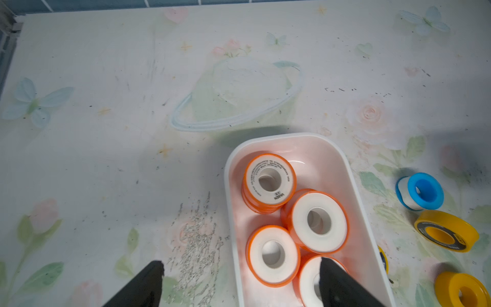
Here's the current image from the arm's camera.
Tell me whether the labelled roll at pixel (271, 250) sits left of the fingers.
No.
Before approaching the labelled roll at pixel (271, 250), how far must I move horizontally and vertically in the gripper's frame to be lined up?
Right by 0.046 m; down by 0.131 m.
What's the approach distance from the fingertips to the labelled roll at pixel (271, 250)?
Approx. 0.108 m.
